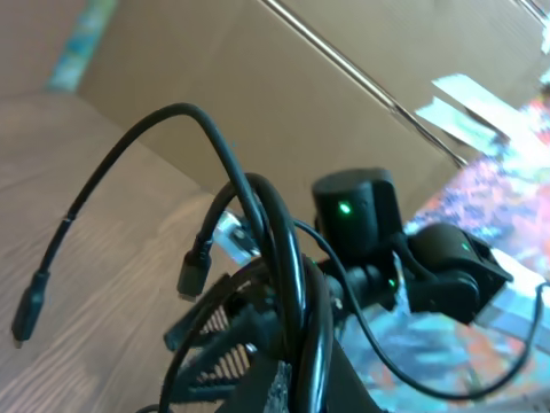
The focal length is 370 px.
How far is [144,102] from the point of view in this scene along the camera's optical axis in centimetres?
88.0

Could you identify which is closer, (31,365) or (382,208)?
(382,208)

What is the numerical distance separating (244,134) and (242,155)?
50 mm

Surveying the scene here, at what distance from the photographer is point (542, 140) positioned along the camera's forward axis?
2.501 ft

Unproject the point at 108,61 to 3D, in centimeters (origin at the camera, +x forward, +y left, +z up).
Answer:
(85.9, 36.9, 32.3)

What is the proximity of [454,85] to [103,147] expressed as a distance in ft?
2.456

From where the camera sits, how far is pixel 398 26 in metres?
0.726

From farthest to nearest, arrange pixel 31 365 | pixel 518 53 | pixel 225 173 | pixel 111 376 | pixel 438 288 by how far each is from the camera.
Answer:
pixel 225 173
pixel 518 53
pixel 111 376
pixel 31 365
pixel 438 288

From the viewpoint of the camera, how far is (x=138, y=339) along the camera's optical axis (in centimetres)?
52.7

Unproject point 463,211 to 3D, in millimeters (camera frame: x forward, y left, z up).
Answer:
(855, -452, -13)

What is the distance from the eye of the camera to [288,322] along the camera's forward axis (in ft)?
0.266

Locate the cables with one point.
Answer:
(282, 264)

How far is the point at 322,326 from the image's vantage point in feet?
0.262

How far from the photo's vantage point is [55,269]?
20.94 inches

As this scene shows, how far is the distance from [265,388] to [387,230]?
0.268 metres

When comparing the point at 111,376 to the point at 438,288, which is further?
the point at 111,376

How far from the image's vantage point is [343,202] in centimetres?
30.2

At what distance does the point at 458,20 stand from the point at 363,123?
270 millimetres
